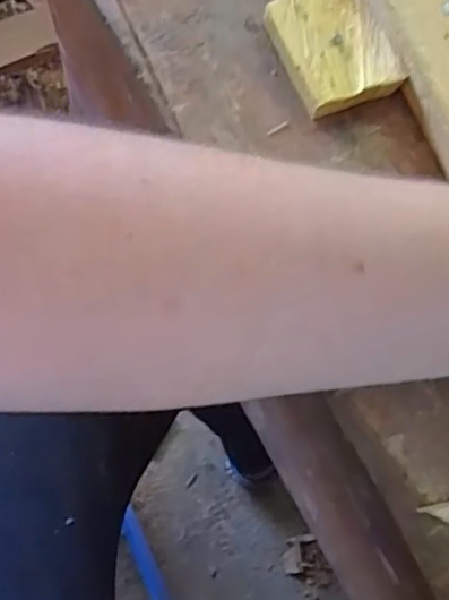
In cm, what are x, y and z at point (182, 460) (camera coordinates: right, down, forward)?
(-5.5, 21.2, 90.9)

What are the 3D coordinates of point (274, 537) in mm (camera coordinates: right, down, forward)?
(64, 306, 887)

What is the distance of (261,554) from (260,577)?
2.9cm

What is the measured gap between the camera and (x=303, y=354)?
195mm

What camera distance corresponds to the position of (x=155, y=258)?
0.18m

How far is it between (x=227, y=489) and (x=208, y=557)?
0.09 meters

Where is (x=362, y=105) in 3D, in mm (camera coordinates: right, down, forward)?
(54, -75, 271)

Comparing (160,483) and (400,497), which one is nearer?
(400,497)

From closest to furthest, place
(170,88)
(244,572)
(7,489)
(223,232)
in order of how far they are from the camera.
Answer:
(223,232) < (170,88) < (7,489) < (244,572)

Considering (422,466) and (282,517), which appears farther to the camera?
(282,517)

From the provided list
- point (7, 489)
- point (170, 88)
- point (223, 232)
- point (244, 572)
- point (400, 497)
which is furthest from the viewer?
point (244, 572)

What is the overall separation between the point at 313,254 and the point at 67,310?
65mm

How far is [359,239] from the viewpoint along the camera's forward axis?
181 millimetres

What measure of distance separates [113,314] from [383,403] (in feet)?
0.37

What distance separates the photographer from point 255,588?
873 millimetres

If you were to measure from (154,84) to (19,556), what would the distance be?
9.71 inches

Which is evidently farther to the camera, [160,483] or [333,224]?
[160,483]

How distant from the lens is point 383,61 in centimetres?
26.5

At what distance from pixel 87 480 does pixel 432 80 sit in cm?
26.0

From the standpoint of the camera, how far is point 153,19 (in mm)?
278

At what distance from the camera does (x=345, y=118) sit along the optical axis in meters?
0.27

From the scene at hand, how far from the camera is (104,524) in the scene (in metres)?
0.37

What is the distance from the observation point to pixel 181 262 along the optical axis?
17.7cm
